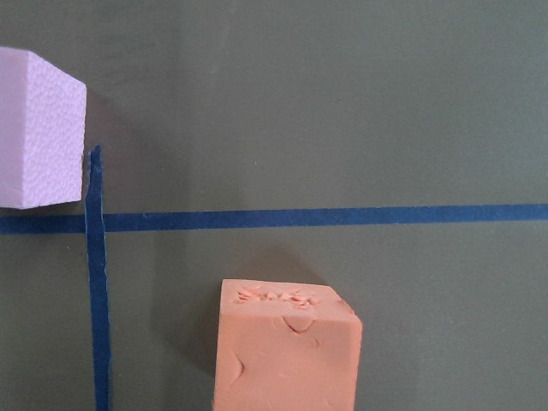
Operator: Is the gap between the camera and the spot at pixel (438, 254) smaller than 40 centimeters?
A) Yes
B) No
Robot: A) Yes
Operator: Is the spot at pixel (437, 14) more than 53 centimeters from where the picture was taken?
A) No
B) Yes
Robot: A) No
Operator: how far is the spot at pixel (463, 146) from the spot at pixel (115, 66) in real life
A) 20 centimeters
B) 8 centimeters
C) 13 centimeters
D) 31 centimeters
Robot: A) 20 centimeters
Operator: How far apart are the spot at pixel (507, 31) and the spot at pixel (438, 254) in real space, point to point?
A) 23 centimeters
B) 14 centimeters
C) 40 centimeters
D) 8 centimeters
Robot: B) 14 centimeters
Operator: does the spot at pixel (507, 31) sit further than 10 centimeters away from the lens
A) No
B) Yes
Robot: B) Yes
